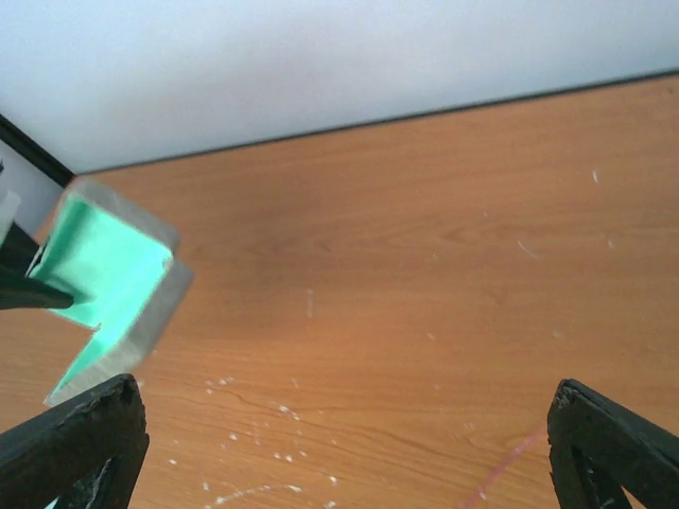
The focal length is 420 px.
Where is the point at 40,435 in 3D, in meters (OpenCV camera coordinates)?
(-0.048, 0.029, 0.065)

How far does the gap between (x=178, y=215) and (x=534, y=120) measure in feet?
1.637

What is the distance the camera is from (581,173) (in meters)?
0.410

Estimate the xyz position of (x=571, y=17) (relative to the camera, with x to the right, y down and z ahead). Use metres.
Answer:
(0.250, -0.253, 0.441)

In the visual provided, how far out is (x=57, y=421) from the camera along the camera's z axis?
0.070 meters

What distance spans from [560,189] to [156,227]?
1.210 feet

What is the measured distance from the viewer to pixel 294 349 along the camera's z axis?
0.419m

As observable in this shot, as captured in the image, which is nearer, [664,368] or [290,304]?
[664,368]

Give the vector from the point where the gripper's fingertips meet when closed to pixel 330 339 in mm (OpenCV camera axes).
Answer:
(-10, 53, 314)

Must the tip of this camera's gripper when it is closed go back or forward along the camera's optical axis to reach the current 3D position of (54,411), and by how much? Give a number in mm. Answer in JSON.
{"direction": "back", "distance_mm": 23}

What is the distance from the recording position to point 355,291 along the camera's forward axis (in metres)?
0.431

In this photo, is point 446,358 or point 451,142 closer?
point 446,358

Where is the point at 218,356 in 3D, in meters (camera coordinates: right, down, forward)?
(-0.131, 0.113, 0.448)

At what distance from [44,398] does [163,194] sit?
1.083 feet

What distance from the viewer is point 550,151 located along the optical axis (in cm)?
43.8

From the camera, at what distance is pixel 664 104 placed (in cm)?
41.9

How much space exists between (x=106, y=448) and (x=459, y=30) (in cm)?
52.8

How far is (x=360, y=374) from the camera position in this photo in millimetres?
378

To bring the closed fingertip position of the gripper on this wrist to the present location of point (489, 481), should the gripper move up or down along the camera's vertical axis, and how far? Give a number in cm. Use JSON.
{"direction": "down", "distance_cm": 13.3}

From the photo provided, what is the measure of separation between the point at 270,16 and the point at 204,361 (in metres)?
0.418

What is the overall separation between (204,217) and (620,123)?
52.2cm

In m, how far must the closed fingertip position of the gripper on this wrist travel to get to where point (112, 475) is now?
0.051

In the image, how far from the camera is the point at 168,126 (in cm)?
70.6

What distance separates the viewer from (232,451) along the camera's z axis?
38.1 cm

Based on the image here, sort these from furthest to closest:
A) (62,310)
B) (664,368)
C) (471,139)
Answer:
(471,139), (62,310), (664,368)

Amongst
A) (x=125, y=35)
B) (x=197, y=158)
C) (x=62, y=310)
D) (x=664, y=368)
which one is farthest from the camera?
(x=197, y=158)
